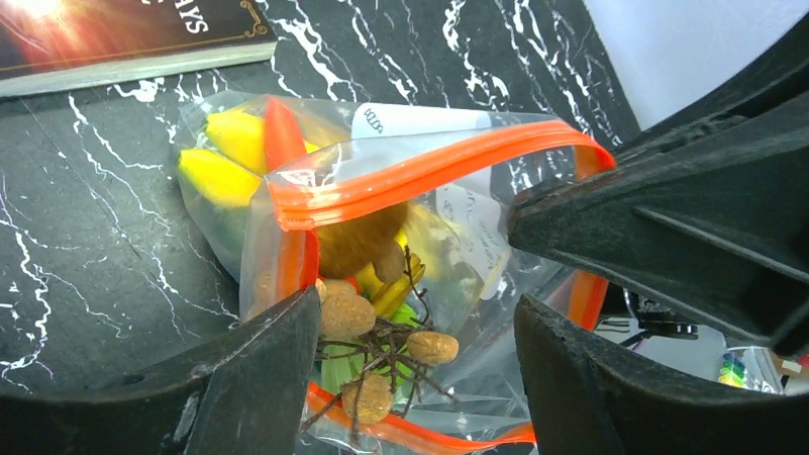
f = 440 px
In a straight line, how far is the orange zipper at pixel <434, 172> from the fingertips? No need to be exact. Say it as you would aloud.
Two inches
